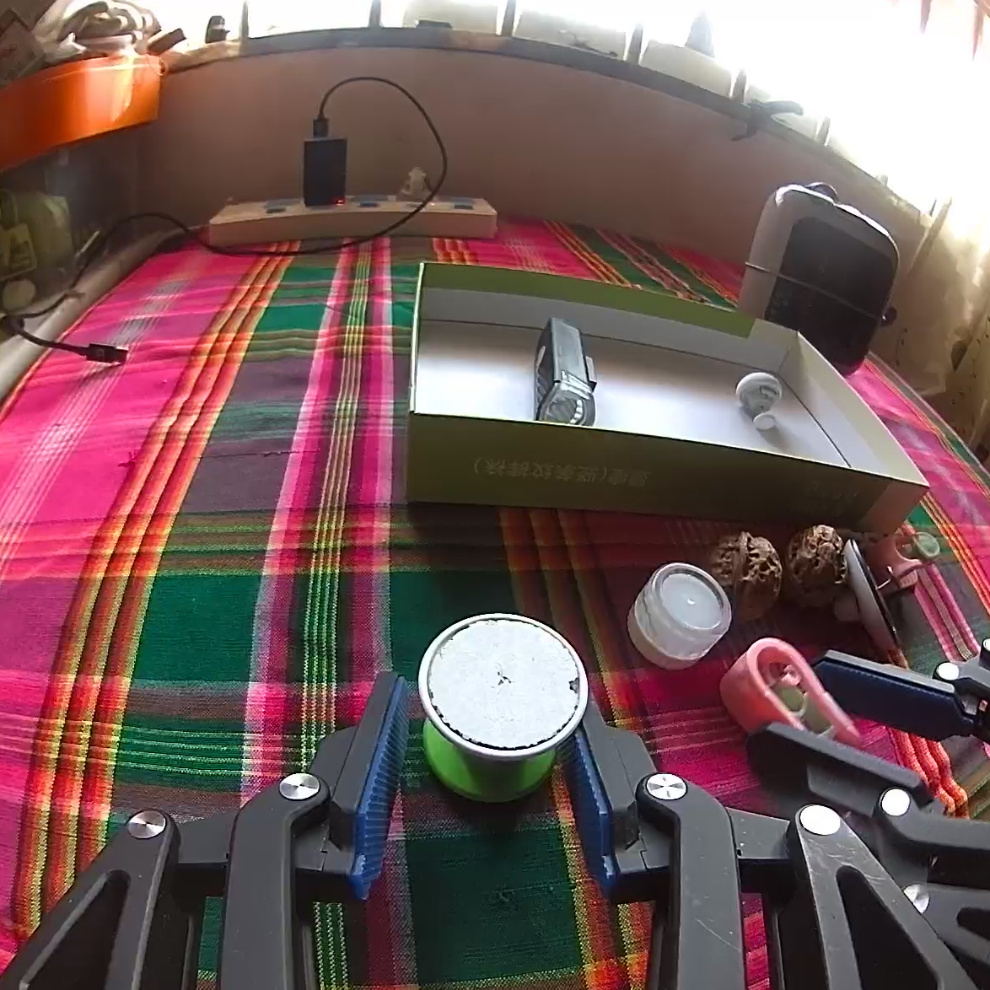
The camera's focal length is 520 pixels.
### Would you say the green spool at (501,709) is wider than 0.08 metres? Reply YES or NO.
NO

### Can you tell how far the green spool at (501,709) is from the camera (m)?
0.096 metres

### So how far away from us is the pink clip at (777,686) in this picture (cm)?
12.7 centimetres

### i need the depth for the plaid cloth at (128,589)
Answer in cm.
13.5 centimetres

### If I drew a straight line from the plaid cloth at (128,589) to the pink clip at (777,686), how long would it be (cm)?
19.6 centimetres

